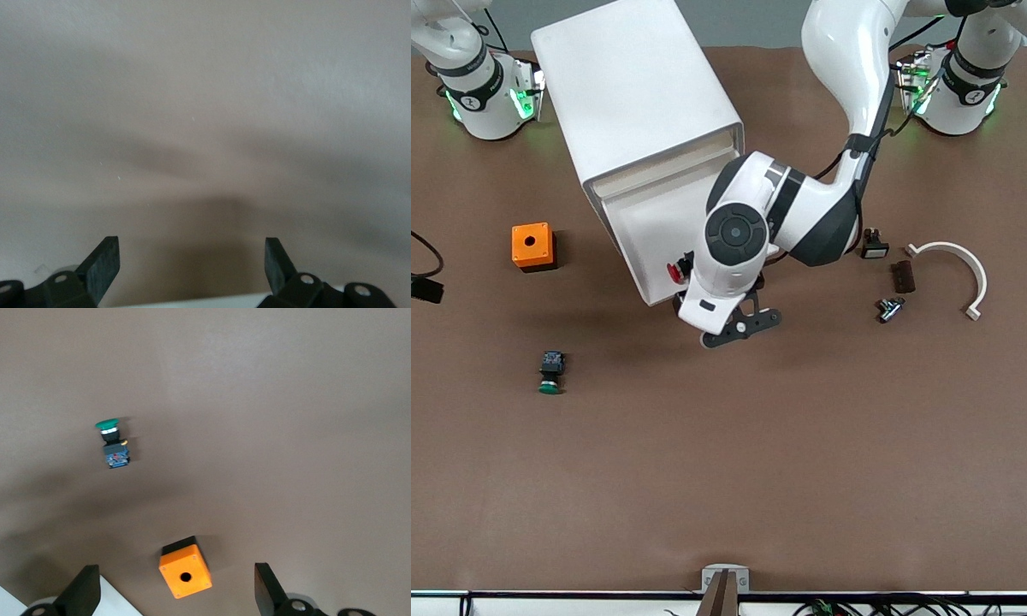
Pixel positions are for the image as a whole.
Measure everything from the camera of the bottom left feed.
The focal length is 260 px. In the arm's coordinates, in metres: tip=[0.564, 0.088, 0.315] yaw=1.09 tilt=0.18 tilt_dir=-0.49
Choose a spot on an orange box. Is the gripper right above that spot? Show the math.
Orange box: pixel (185, 567)
Going straight down, the gripper lands at: (186, 454)
Gap right in the picture ≈ -0.004 m
Gap up in the picture ≈ -0.191 m
Picture right, in the arm's axes = (cos(yaw), sin(yaw)) = (cos(1.09), sin(1.09)) = (0.462, 0.887)
Picture up, in the arm's axes = (-sin(yaw), cos(yaw)) = (-0.887, 0.462)
Move = gap right × picture right + gap up × picture up = -0.004 × (0.462, 0.887) + (-0.191) × (-0.887, 0.462) = (0.168, -0.092) m
Target = tip + move = (0.564, 0.088) + (0.168, -0.092) = (0.732, -0.004) m
Distance to move = √(0.168² + (-0.092)²) = 0.192 m
Lined up (within 0.02 m)? 0.192 ≥ 0.02, so no
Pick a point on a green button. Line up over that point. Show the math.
Green button: pixel (113, 443)
Going straight down, the gripper lands at: (186, 454)
Gap right in the picture ≈ -0.119 m
Gap up in the picture ≈ 0.026 m
Picture right, in the arm's axes = (cos(yaw), sin(yaw)) = (cos(1.09), sin(1.09)) = (0.462, 0.887)
Picture up, in the arm's axes = (-sin(yaw), cos(yaw)) = (-0.887, 0.462)
Move = gap right × picture right + gap up × picture up = -0.119 × (0.462, 0.887) + 0.026 × (-0.887, 0.462) = (-0.078, -0.094) m
Target = tip + move = (0.564, 0.088) + (-0.078, -0.094) = (0.486, -0.006) m
Distance to move = √((-0.078)² + (-0.094)²) = 0.122 m
Already lined up (within 0.02 m)? 0.122 ≥ 0.02, so no
